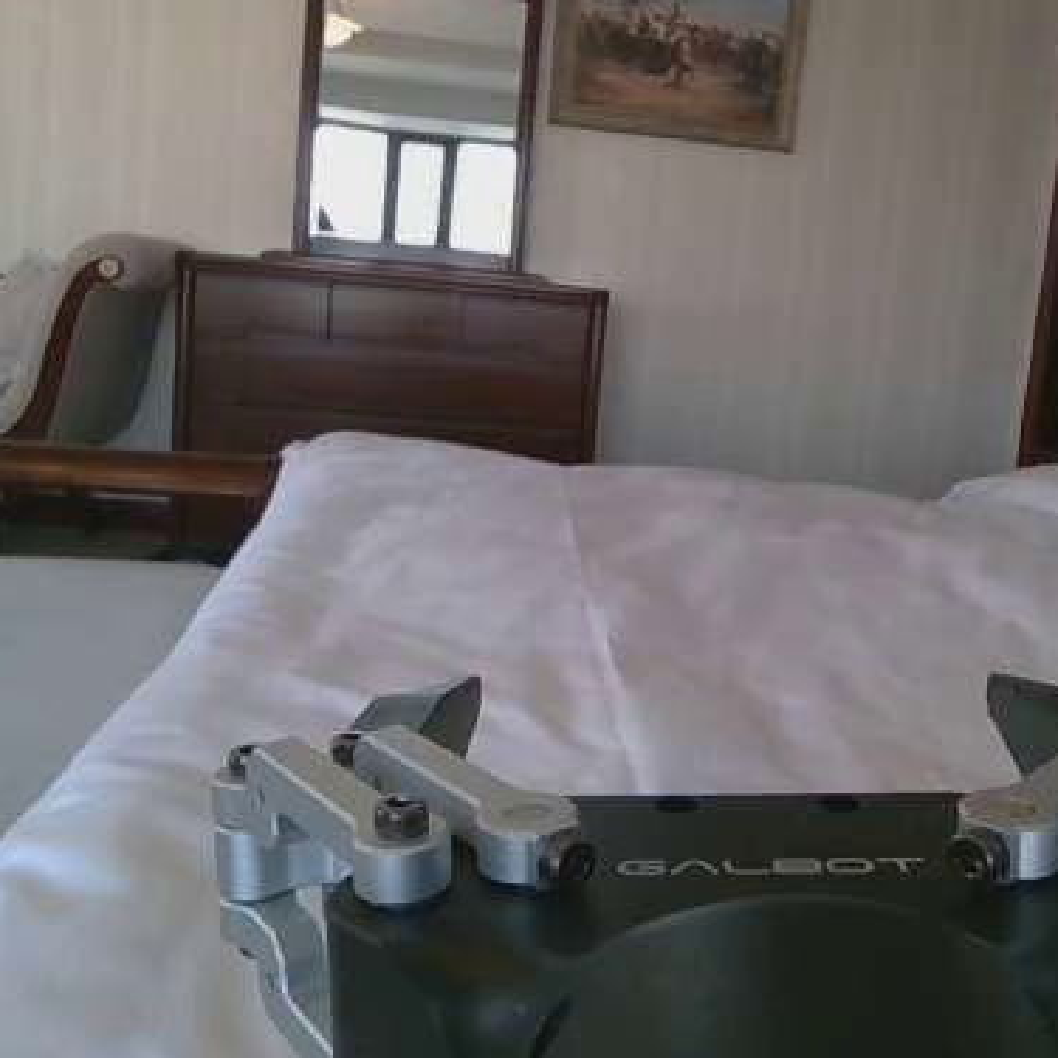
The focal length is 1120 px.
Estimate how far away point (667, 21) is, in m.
3.485
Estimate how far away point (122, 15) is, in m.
3.209
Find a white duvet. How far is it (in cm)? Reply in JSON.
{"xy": [667, 627], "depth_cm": 85.8}
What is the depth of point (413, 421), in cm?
307.4
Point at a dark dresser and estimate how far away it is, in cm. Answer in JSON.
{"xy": [297, 345], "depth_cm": 297.9}
